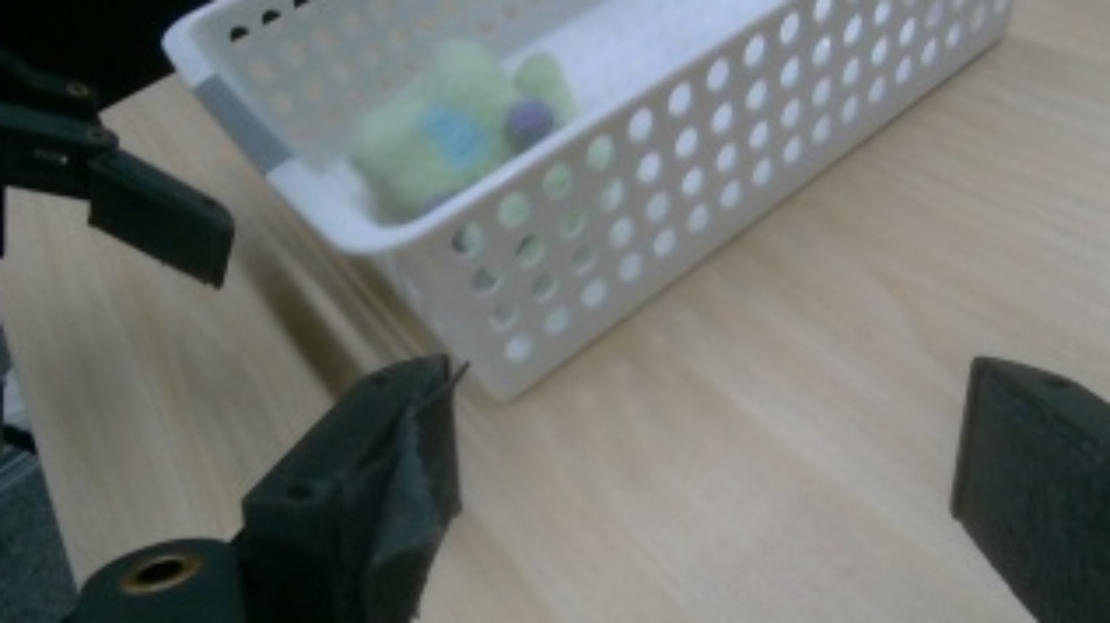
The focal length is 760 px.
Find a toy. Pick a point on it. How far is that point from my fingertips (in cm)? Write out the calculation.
Where the fingertips would meet: pixel (696, 394), depth ≈ 11.2 cm
Toy: pixel (470, 113), depth ≈ 27.3 cm
Forward = object depth − fingertip depth = 27.3 − 11.2 = 16.1 cm
Right of the fingertips ≈ -6.8 cm
Down from the fingertips ≈ -9.1 cm
Straight-line distance = √(forward² + right² + down²) = √(16.1² + (-6.8)² + (-9.1)²) = 19.7 cm
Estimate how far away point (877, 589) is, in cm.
19.0
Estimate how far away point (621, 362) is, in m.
0.254
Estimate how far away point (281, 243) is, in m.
0.339
